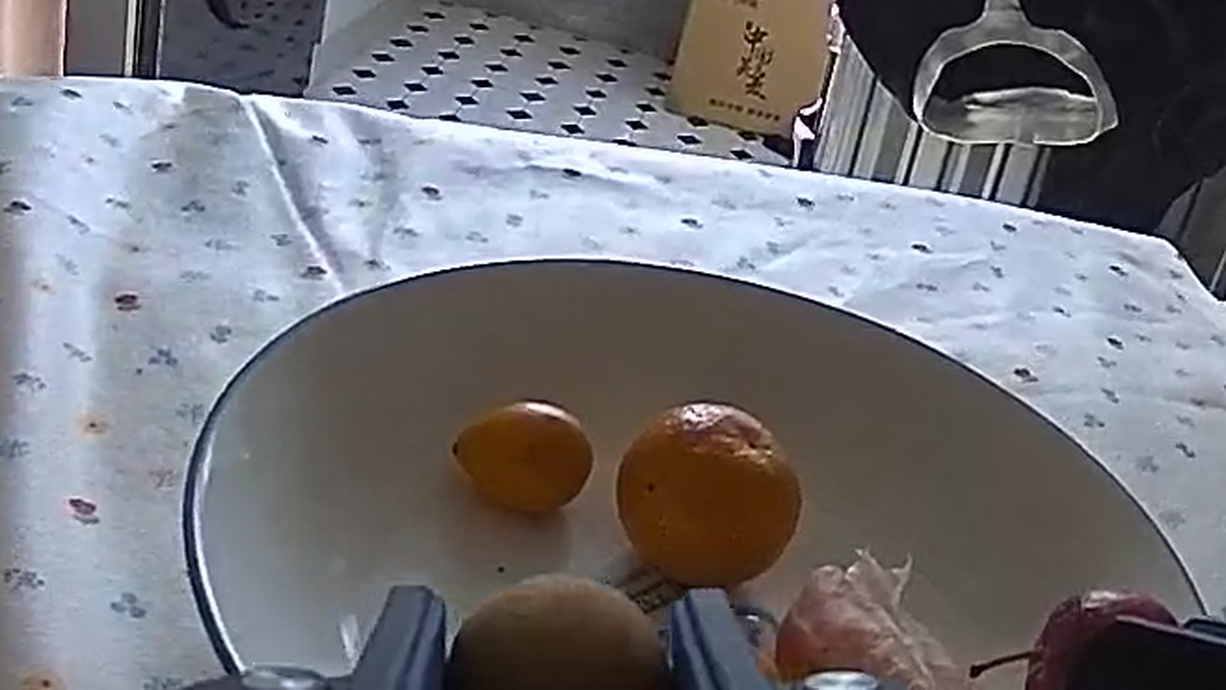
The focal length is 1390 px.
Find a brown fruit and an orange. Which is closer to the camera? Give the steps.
Brown fruit: at (555, 668), depth ~ 13.0 cm
Orange: at (709, 501), depth ~ 28.7 cm
Comparison: 13.0 < 28.7
Closer to the camera: brown fruit
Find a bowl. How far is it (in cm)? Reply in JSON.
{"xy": [326, 493], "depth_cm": 27.8}
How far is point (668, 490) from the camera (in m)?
0.287
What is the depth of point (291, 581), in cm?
25.0
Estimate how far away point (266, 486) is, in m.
0.264
